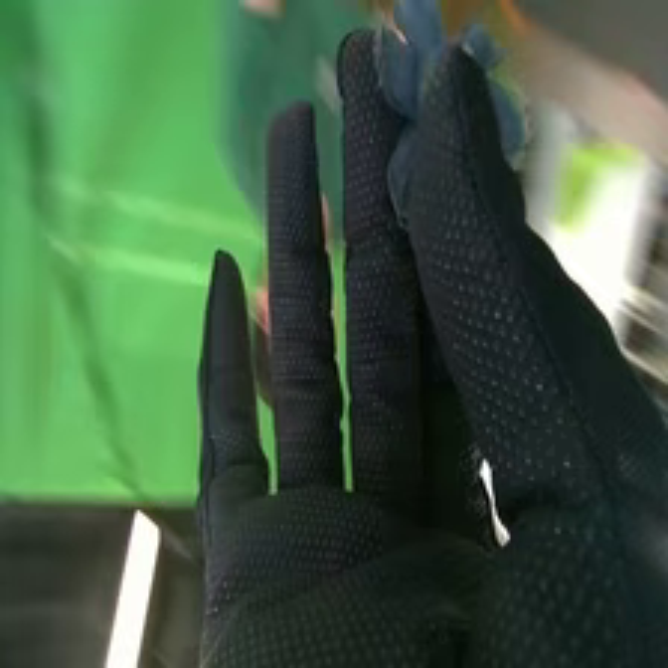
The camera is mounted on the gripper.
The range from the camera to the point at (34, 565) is 204 cm.
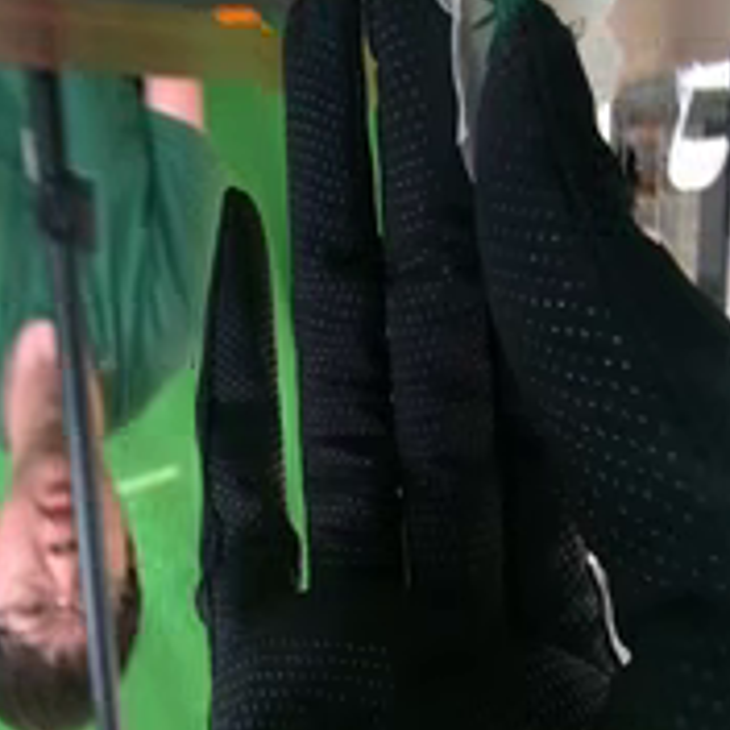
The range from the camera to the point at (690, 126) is 271 cm.
